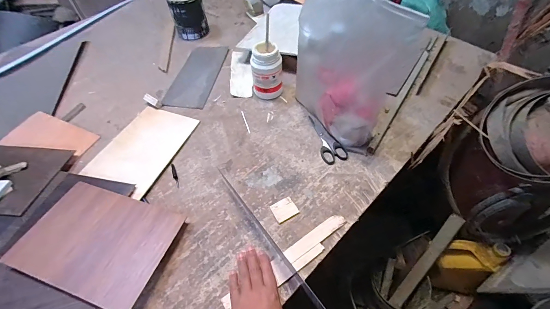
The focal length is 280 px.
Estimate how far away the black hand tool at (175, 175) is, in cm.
61.0
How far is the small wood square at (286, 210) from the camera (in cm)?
54.9
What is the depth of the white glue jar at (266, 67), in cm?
72.4
